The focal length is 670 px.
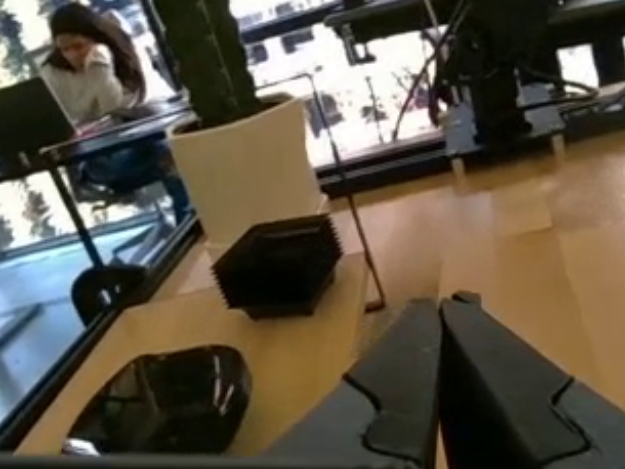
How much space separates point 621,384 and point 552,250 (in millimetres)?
167

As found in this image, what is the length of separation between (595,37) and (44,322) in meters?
2.689

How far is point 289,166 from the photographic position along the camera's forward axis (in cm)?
61.4

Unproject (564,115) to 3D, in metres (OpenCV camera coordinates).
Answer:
(0.272, -0.128, 0.688)

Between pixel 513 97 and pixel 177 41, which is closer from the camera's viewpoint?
pixel 177 41

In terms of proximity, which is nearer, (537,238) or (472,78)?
(537,238)

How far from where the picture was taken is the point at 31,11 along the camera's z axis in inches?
136.41

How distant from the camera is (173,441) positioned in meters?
0.329

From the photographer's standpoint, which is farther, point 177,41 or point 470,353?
point 177,41

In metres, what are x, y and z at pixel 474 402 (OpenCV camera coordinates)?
(0.019, 0.019, 0.076)

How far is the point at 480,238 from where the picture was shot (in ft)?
1.809

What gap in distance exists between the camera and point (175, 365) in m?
0.358

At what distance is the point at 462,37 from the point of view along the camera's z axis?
0.662 metres

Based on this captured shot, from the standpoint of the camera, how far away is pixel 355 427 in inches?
2.49

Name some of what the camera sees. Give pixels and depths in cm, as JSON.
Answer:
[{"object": "rounded plate", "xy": [158, 402], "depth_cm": 34.9}]

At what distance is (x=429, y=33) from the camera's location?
1.207 meters

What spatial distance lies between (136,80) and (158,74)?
1.110 ft

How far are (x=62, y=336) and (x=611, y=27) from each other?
2.474 meters
